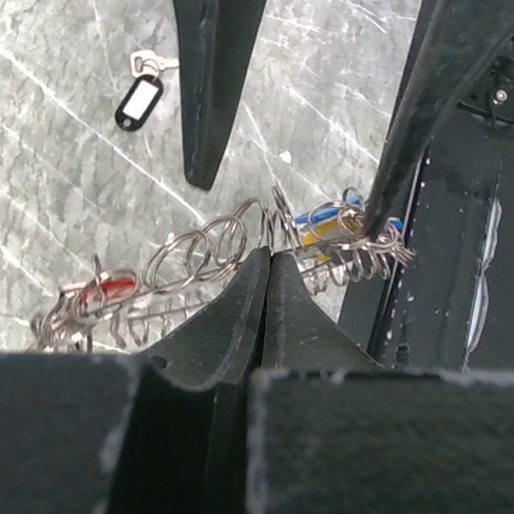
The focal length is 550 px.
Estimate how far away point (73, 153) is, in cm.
40.0
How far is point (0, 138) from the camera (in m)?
0.394
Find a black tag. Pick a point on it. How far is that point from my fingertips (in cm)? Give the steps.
Where the fingertips would meet: at (274, 264), depth ≈ 14.9 cm
Black tag: at (146, 90), depth ≈ 41.8 cm
Ahead = object depth - fingertip depth = 41.8 - 14.9 = 26.9 cm
Right of the fingertips ≈ -10.8 cm
Down from the fingertips ≈ -10.0 cm
Distance = √(ahead² + right² + down²) = √(26.9² + (-10.8)² + (-10.0)²) = 30.7 cm
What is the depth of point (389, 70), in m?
0.463
